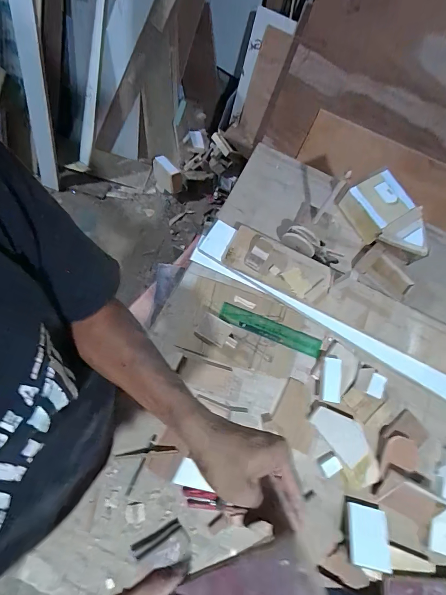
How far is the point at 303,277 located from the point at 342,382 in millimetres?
253

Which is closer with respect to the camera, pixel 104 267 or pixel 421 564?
pixel 104 267

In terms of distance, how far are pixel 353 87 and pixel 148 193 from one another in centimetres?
93.6

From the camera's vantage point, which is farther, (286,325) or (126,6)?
(126,6)

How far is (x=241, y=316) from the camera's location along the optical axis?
0.772 meters

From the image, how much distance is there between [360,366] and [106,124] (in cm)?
153.5

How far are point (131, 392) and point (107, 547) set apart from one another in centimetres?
45.3

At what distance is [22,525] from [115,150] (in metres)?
1.640

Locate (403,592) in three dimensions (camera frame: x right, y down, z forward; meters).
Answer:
(0.339, 0.553, 0.620)

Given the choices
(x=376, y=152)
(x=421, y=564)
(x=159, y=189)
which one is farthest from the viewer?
(x=159, y=189)

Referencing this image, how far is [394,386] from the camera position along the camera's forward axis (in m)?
0.767

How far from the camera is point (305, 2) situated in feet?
3.235

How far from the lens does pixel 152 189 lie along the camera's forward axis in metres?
1.559

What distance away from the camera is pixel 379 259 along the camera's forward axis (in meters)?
0.843

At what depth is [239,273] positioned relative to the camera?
2.567 ft

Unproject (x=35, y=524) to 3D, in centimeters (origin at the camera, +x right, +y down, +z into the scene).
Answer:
(-18.5, 22.3, 32.5)

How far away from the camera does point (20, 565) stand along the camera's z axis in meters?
0.595

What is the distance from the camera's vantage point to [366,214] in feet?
2.720

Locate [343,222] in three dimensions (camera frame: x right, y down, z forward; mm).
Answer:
(317, -196, 865)

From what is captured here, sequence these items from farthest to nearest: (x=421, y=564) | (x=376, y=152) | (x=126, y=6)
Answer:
1. (x=376, y=152)
2. (x=126, y=6)
3. (x=421, y=564)

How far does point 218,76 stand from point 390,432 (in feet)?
4.788

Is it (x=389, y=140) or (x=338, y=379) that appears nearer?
(x=338, y=379)

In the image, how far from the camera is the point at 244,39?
3.669 feet
